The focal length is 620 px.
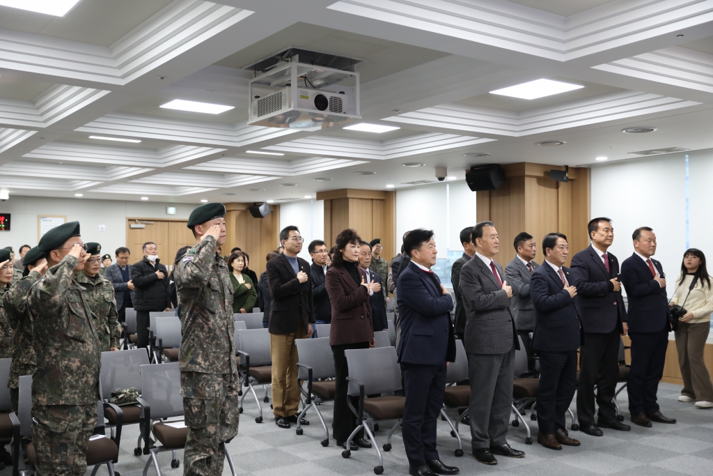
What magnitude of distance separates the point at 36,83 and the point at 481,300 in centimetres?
502

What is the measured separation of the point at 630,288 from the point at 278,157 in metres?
6.78

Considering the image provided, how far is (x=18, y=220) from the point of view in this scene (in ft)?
49.5

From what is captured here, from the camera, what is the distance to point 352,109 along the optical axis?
5.54 metres

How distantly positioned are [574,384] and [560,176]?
17.4ft

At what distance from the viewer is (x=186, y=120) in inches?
315

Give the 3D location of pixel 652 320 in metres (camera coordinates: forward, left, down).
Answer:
(5.83, -2.80, 0.78)

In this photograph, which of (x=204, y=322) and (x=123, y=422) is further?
(x=123, y=422)

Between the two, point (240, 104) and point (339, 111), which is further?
point (240, 104)

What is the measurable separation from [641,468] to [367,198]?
31.5 feet

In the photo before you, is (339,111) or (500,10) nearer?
(500,10)

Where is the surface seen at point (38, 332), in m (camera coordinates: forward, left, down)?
(3.45, 1.78, 0.53)

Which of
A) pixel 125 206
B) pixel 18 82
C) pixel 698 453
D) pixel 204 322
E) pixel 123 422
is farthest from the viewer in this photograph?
pixel 125 206

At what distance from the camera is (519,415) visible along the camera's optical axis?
5426 millimetres

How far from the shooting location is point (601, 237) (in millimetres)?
5598

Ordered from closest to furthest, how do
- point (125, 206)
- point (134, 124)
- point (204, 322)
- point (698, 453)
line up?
point (204, 322) → point (698, 453) → point (134, 124) → point (125, 206)

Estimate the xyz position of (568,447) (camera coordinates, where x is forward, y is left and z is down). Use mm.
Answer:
(5176, -1781, 1755)

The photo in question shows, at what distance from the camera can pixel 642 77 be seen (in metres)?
5.08

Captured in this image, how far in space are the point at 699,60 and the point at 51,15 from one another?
5314 mm

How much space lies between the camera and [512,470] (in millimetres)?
4582

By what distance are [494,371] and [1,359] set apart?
3535 mm

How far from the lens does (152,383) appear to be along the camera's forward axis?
13.5ft

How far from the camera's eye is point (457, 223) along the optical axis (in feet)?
40.3
